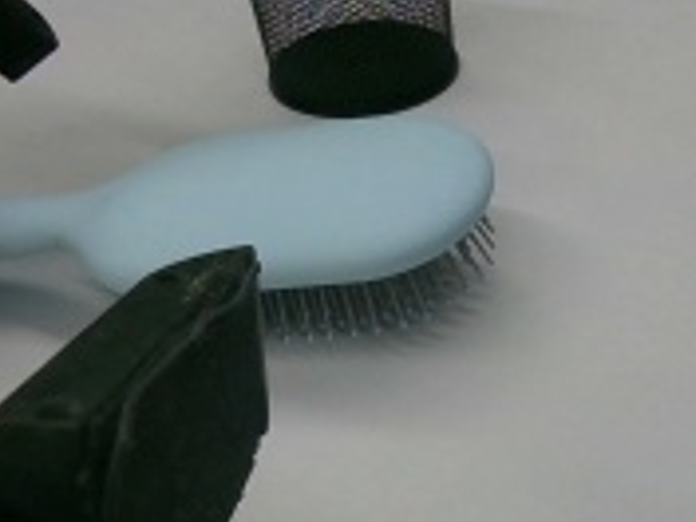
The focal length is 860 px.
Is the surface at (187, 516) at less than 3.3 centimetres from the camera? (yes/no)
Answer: no
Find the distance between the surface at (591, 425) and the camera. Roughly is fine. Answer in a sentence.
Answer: From the viewpoint of this photo, the surface at (591, 425) is 21 centimetres away.
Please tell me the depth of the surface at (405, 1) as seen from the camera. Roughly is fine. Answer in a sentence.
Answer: Looking through the camera, the surface at (405, 1) is about 33 centimetres away.
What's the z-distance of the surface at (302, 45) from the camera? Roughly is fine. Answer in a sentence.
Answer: Looking through the camera, the surface at (302, 45) is about 34 centimetres away.
